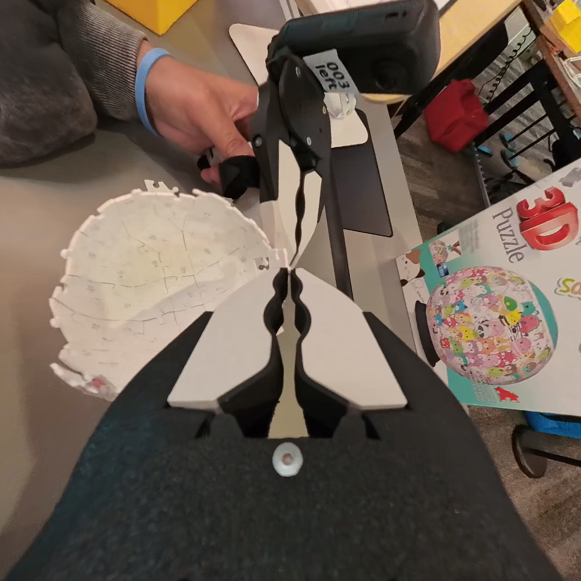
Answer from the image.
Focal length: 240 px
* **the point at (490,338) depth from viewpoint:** 0.242 meters
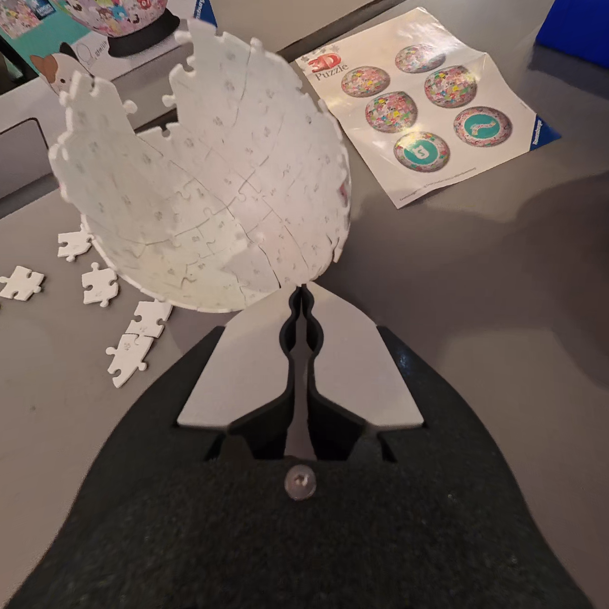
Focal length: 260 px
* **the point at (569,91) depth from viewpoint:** 0.220 meters
